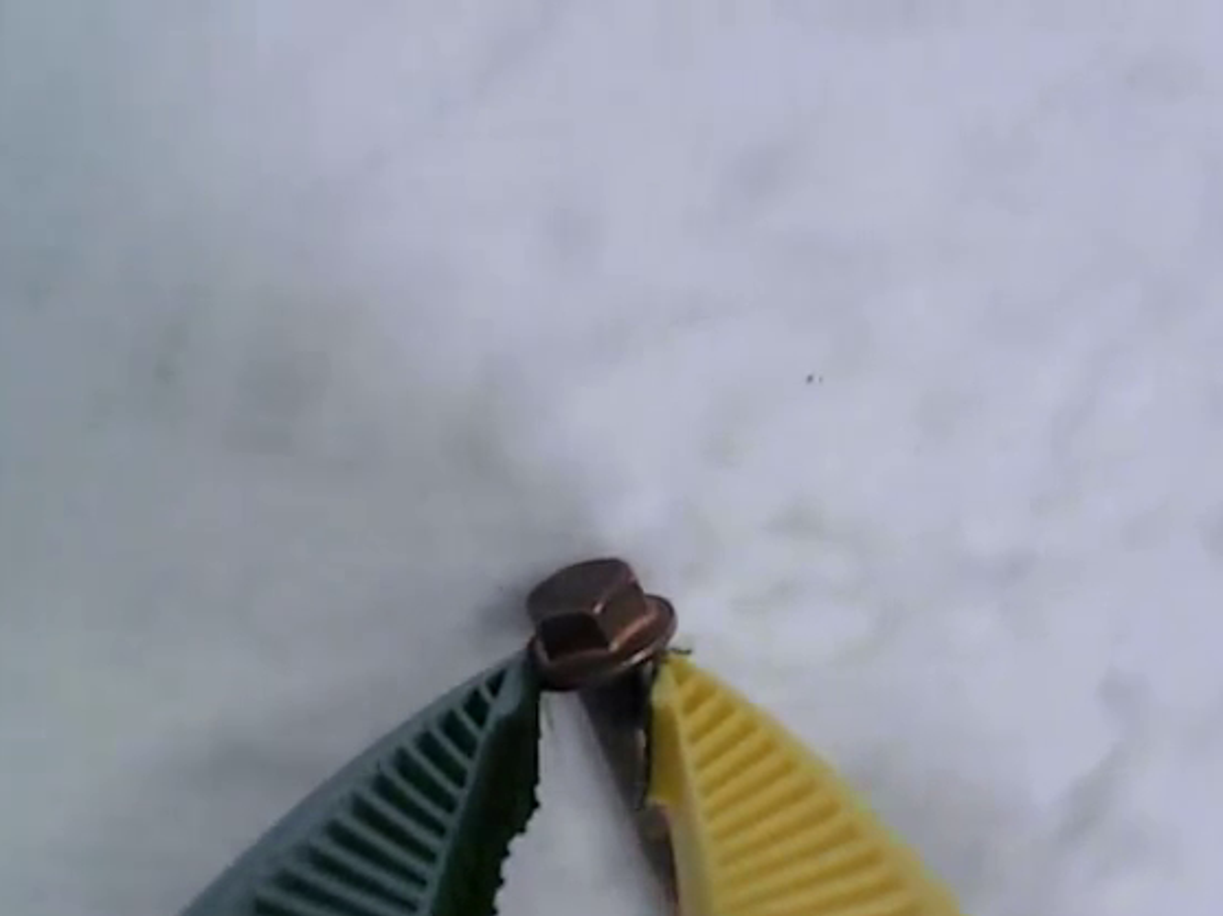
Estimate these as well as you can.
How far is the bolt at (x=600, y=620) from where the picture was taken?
11 cm.
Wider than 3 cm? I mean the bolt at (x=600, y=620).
No.
